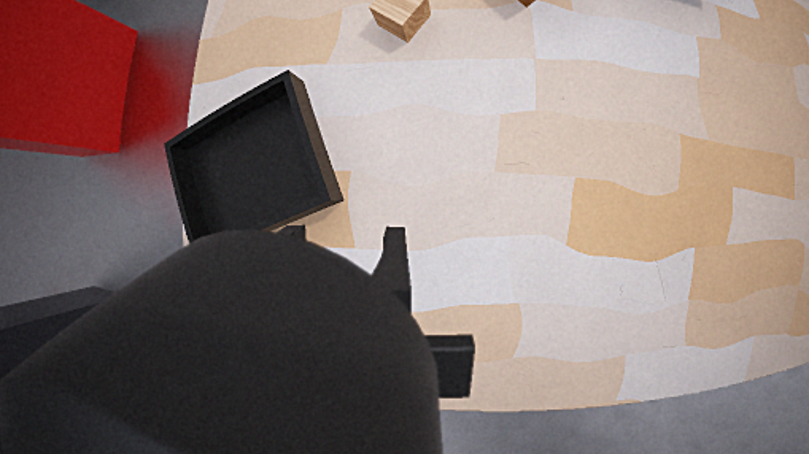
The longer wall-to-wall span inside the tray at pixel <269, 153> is 115 millimeters.
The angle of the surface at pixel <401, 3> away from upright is 90°.
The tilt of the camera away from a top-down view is 9°.
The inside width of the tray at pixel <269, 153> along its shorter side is 88 millimeters.
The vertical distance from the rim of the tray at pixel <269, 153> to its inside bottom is 23 millimeters.
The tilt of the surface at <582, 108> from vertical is 90°.
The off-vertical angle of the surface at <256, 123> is 90°.
